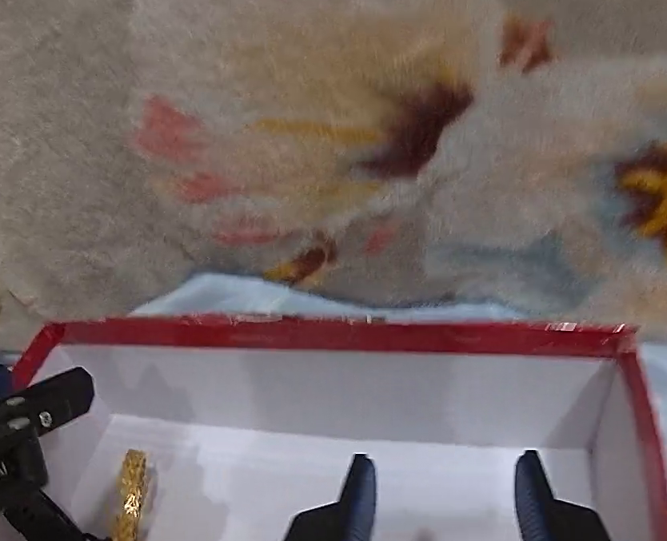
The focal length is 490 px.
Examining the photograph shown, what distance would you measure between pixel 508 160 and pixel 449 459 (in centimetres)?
15.0

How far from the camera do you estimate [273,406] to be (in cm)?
25.7

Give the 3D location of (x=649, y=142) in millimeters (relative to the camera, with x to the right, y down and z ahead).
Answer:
(117, -54, 159)

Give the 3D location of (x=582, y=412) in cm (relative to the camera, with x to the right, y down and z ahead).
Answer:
(11.3, 6.4, 19.9)

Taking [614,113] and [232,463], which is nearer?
[614,113]

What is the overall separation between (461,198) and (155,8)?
0.518 ft

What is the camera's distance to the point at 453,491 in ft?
0.722

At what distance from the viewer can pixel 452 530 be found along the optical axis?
0.205 m

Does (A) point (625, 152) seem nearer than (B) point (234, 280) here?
Yes

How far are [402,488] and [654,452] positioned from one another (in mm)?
134

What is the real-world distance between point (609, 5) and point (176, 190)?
21.1 centimetres

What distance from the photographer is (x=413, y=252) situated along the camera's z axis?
0.787 ft

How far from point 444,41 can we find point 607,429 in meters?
0.175

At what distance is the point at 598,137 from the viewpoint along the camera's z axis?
168 millimetres

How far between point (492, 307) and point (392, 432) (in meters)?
0.085

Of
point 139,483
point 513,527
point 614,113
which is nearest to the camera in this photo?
point 614,113

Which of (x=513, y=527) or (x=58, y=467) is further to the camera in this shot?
(x=58, y=467)

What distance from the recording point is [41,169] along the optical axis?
25.9 cm

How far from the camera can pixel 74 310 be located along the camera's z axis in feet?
1.137

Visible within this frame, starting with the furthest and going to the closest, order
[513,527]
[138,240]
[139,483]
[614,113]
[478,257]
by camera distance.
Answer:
1. [138,240]
2. [139,483]
3. [478,257]
4. [513,527]
5. [614,113]

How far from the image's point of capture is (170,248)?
28.5cm

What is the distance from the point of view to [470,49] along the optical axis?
0.532 feet

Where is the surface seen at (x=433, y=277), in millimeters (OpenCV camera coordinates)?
(50, 3, 249)
